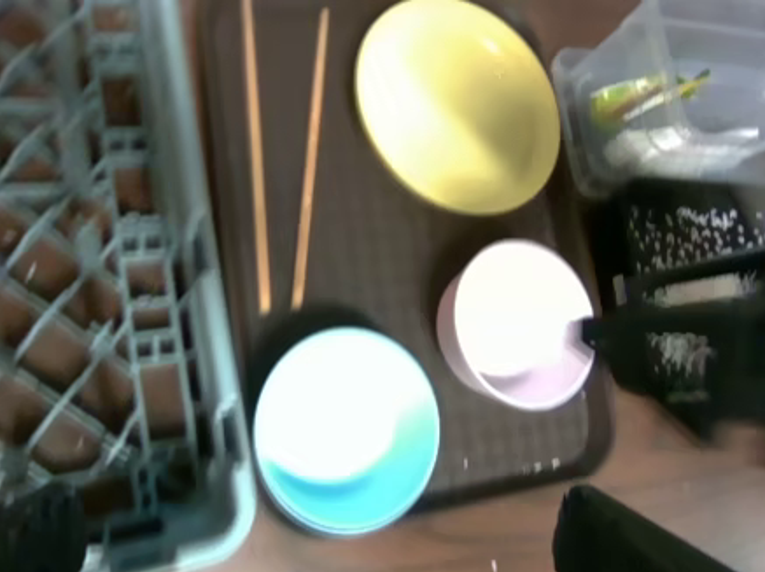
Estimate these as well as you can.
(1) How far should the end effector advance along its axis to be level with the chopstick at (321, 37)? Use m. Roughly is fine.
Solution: 0.42
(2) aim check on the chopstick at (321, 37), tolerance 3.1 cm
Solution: No.
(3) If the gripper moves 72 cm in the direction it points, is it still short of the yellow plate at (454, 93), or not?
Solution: No.
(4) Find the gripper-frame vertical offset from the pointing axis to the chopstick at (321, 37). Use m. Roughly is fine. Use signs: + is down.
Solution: -0.07
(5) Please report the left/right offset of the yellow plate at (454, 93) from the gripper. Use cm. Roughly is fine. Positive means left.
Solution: -12
